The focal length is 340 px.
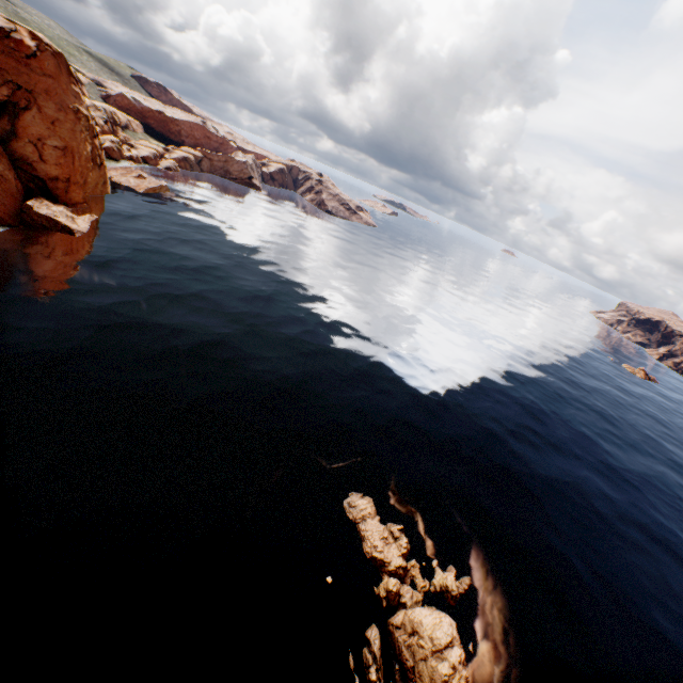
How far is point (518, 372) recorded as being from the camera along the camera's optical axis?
61.2m

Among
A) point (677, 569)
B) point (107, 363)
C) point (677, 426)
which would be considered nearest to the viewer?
point (107, 363)

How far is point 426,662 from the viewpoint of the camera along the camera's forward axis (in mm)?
17000

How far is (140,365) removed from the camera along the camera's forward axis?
28891mm

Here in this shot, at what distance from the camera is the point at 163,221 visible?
5941 centimetres

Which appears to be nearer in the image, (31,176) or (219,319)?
(219,319)

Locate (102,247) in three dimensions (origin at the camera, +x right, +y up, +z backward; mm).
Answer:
(-30535, 12091, -43719)

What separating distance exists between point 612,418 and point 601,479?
79.9 ft

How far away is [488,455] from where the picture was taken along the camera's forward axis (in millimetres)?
36625

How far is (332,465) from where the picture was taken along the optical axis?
90.0 feet

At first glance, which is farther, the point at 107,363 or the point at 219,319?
the point at 219,319

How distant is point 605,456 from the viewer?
46.5 metres

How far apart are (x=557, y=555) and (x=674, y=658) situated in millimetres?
8514

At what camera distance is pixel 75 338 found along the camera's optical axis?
94.1ft

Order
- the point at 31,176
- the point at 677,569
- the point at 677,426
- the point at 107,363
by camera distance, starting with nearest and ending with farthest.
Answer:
1. the point at 107,363
2. the point at 677,569
3. the point at 31,176
4. the point at 677,426

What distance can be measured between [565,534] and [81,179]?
73.7m

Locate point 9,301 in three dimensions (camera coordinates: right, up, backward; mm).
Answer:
(-28732, 3459, -29516)

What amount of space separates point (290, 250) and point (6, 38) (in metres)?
46.2

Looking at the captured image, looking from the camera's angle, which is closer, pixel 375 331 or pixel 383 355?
pixel 383 355

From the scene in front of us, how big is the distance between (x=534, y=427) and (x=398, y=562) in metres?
33.0

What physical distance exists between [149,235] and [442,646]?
58.3 m

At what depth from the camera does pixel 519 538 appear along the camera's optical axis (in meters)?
28.3

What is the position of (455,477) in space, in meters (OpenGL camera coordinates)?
(10.55, -12.63, -31.69)
